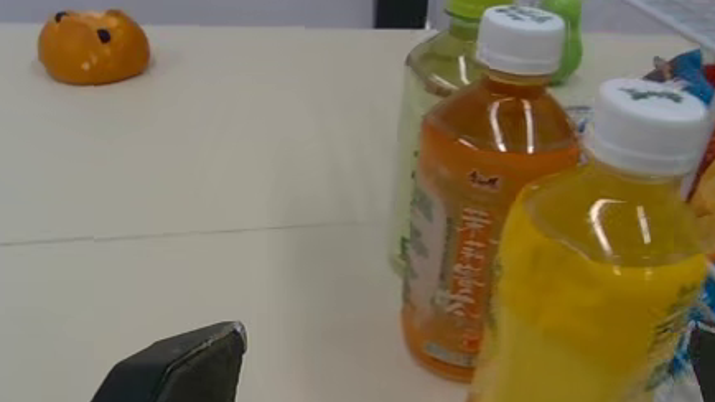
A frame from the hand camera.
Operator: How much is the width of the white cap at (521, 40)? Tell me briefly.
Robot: 0.029 m wide.
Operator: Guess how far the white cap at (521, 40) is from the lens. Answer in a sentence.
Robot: That's 0.215 m.
